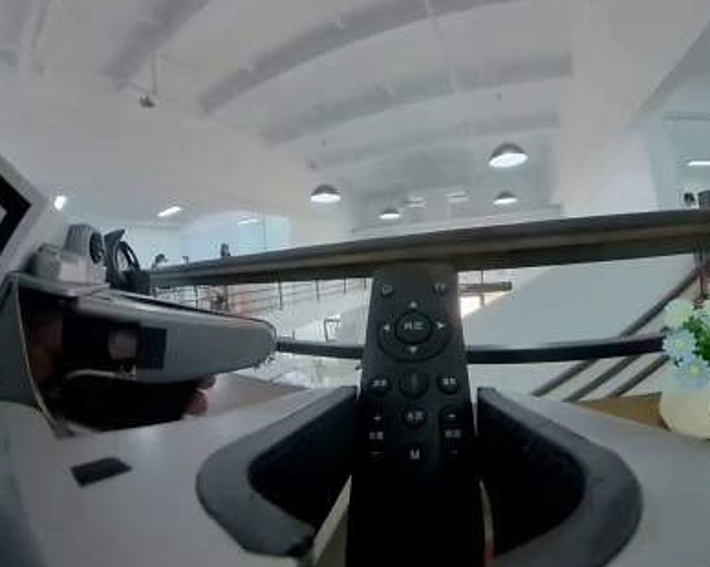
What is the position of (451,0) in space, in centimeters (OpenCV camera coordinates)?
(83.0, -292.0, 191.5)

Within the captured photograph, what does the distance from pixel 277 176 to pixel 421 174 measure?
124.78 inches

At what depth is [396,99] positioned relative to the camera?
12.576 ft

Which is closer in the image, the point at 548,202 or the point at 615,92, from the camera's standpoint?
the point at 615,92

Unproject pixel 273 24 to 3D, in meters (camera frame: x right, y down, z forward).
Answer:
(-1.069, -2.818, 2.396)

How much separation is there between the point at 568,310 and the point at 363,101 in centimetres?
422.6

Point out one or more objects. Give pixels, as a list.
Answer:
- slim black plastic remote control (414, 410)

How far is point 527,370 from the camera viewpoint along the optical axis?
159.0 centimetres

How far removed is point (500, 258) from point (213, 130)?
5.62 metres

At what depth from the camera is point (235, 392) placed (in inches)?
22.11

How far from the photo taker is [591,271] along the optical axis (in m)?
1.36

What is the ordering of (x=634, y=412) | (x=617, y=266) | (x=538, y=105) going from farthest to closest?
(x=538, y=105)
(x=617, y=266)
(x=634, y=412)

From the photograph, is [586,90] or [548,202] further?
[548,202]

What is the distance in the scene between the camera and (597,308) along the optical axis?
1.35m

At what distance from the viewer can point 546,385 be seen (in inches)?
60.64

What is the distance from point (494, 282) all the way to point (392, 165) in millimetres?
3766

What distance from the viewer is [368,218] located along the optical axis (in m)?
7.21

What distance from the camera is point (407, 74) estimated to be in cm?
324.9
